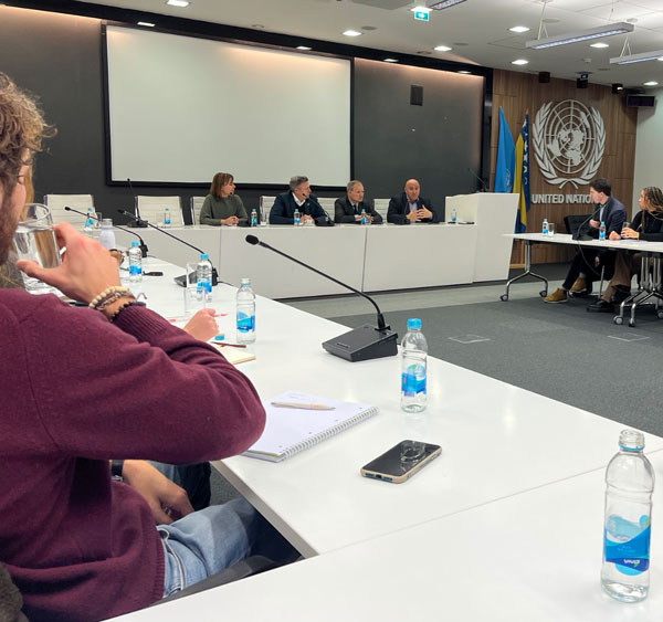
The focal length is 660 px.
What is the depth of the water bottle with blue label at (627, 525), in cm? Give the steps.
Opposite edges: (632, 429), (623, 601)
Physical size across the view ≈ 21.8 cm
Size in pixels = √((632 - 623)² + (601 - 429)²) = 172 px
Distance = focal length · physical size / size in pixels = 660 · 21.8 / 172 = 83.7 cm
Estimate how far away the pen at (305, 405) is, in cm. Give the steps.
Opposite edges: (270, 404), (333, 408)
Physical size across the view ≈ 14.5 cm
Size in pixels = √((333 - 270)² + (408 - 404)²) = 63 px
Distance = focal length · physical size / size in pixels = 660 · 14.5 / 63 = 151.9 cm
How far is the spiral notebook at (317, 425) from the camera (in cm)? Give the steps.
Opposite edges: (244, 455), (352, 402)
Physical size across the view ≈ 25.7 cm
Size in pixels = √((352 - 244)² + (455 - 402)²) = 120 px
Distance = focal length · physical size / size in pixels = 660 · 25.7 / 120 = 141.3 cm
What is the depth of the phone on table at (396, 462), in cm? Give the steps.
Opposite edges: (361, 473), (441, 447)
Physical size across the view ≈ 15.8 cm
Size in pixels = √((441 - 361)² + (473 - 447)²) = 84 px
Distance = focal length · physical size / size in pixels = 660 · 15.8 / 84 = 124.1 cm
